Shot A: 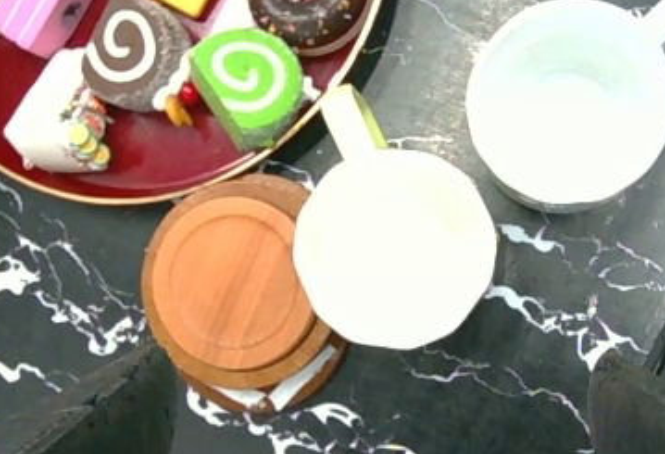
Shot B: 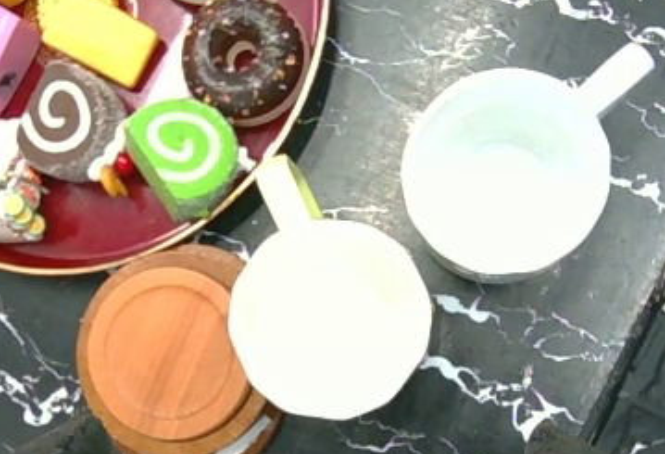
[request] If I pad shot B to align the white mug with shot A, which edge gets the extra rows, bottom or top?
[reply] bottom
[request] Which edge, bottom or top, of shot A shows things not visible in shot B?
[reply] bottom
